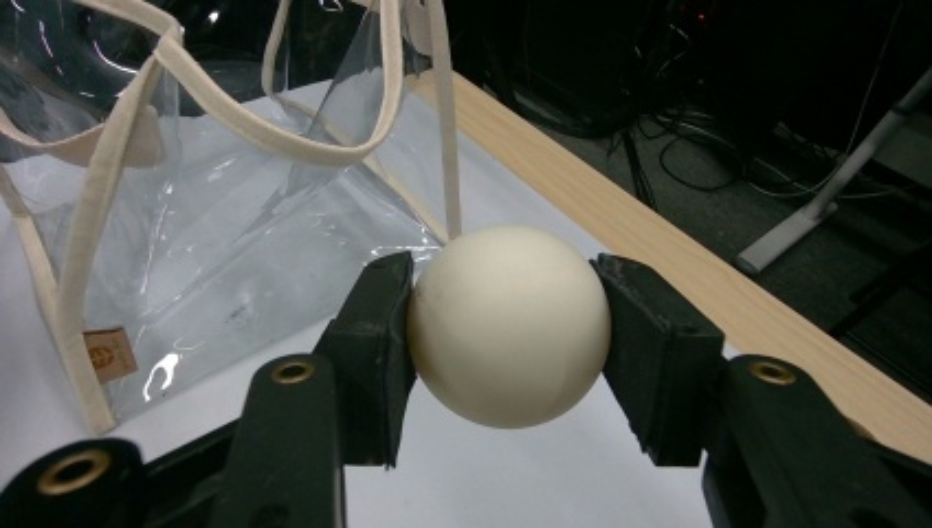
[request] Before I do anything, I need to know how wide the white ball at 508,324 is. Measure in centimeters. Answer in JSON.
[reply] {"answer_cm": 3.7}
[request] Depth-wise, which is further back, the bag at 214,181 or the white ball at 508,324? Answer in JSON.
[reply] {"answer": "bag"}
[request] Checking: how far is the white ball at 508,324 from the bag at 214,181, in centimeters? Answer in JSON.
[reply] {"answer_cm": 39.1}
